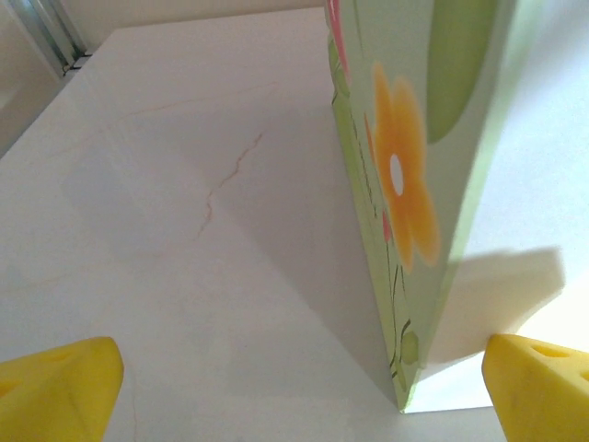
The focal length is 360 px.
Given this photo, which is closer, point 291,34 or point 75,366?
point 75,366

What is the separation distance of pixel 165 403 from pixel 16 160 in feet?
0.769

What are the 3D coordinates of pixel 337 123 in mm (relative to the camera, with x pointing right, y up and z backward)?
(29, 66, -247)

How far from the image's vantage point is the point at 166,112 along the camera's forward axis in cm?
28.8

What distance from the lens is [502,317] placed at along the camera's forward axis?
7.9 centimetres

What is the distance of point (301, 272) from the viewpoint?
177mm

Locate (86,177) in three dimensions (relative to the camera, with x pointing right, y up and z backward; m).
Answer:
(-0.143, 0.030, -0.247)

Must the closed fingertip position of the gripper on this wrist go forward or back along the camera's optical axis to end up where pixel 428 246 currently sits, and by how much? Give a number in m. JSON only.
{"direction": "back", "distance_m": 0.026}

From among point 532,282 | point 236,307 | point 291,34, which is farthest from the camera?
point 291,34

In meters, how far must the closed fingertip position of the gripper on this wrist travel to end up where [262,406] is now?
0.062

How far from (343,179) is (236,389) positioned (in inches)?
5.02

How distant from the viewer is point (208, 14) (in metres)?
0.412

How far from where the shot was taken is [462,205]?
50 millimetres

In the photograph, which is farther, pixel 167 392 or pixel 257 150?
pixel 257 150

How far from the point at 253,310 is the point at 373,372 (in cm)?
5.9

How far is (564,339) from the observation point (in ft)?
0.317

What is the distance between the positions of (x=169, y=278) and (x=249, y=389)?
0.235 feet

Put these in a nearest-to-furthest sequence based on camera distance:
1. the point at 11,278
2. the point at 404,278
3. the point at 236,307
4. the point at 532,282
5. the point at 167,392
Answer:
the point at 532,282 < the point at 404,278 < the point at 167,392 < the point at 236,307 < the point at 11,278

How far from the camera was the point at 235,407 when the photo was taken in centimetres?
14.1

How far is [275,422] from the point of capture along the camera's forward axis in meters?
0.136

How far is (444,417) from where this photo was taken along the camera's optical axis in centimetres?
13.0

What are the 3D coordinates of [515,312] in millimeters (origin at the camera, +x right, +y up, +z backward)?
(49, -20, -79)

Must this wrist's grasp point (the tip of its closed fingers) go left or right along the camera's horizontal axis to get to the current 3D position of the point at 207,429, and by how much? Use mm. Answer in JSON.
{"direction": "left", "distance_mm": 35}

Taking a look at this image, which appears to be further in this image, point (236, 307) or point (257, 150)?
point (257, 150)

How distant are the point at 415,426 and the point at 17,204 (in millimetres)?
266

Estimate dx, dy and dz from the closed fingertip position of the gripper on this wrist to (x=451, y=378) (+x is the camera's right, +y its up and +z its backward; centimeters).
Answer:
(4.5, -1.2, -1.4)

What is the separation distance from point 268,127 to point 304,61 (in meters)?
0.097
